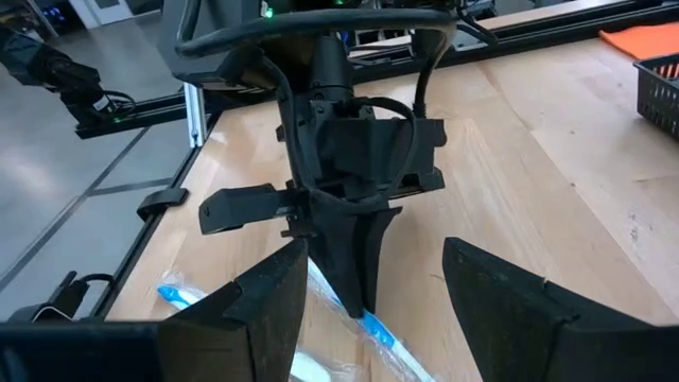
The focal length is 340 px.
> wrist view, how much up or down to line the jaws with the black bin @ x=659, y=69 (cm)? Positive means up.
5.1
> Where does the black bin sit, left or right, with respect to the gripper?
right
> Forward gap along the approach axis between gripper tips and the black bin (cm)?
25.5
